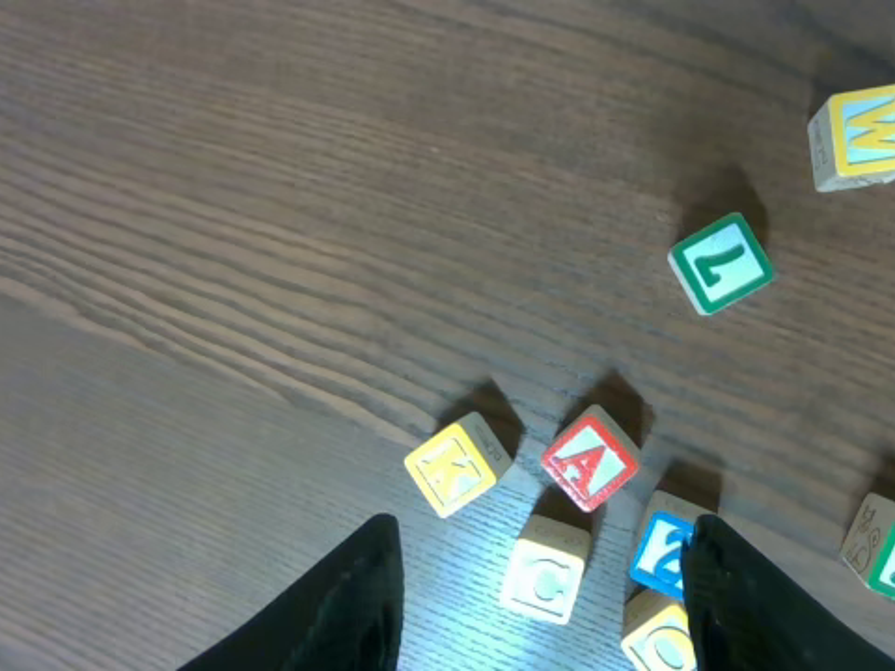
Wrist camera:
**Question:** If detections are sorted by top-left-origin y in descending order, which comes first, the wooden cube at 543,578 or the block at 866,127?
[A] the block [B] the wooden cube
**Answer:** B

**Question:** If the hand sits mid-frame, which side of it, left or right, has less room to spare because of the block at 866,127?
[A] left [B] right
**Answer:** B

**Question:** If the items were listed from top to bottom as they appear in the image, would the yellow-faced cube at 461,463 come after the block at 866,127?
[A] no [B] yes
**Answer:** B

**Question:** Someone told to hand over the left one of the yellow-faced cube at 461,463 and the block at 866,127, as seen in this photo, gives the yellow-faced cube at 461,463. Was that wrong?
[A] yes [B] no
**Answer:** B

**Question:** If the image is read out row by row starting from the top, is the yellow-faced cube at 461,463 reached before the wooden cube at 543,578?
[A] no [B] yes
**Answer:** B

